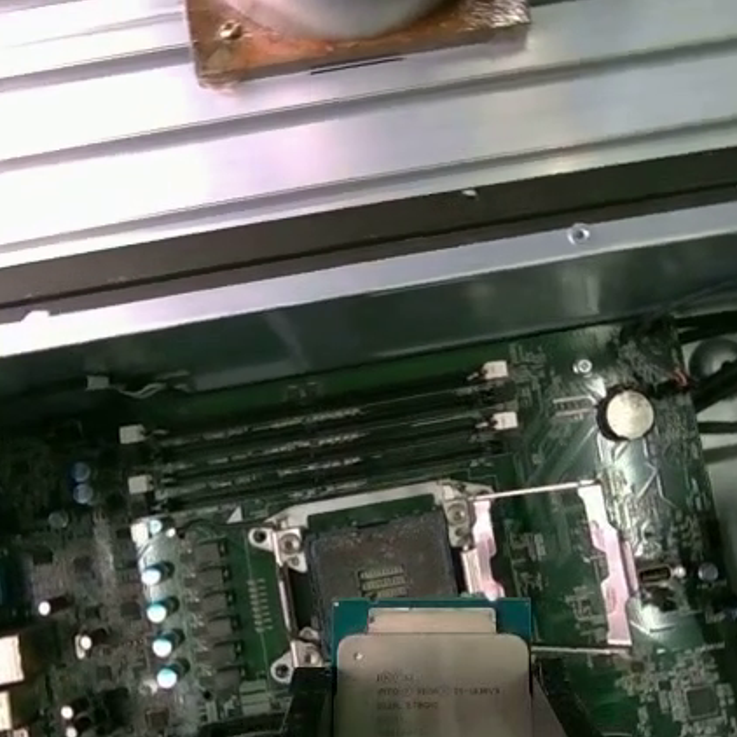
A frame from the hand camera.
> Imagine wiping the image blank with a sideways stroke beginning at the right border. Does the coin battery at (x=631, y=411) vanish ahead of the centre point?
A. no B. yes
B. yes
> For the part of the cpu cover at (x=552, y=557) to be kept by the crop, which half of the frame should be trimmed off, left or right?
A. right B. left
B. left
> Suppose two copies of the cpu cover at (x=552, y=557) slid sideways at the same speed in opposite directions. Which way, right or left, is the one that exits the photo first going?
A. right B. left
A. right
